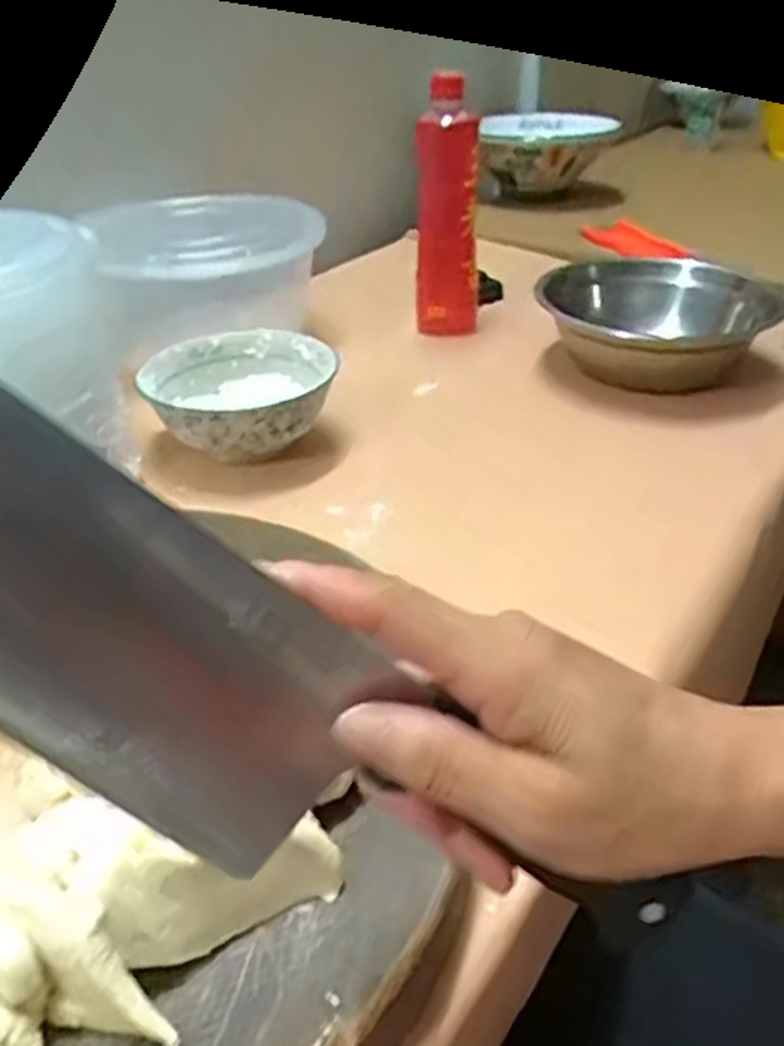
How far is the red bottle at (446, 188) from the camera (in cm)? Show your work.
Opposite edges: (447, 71), (446, 337)
Physical size ≈ 25.2 cm
Apparent size = √((447 - 446)² + (337 - 71)²) = 266 px
Focal length ≈ 840 px
Depth = focal length · physical size / apparent size = 840 · 25.2 / 266 = 79.6 cm
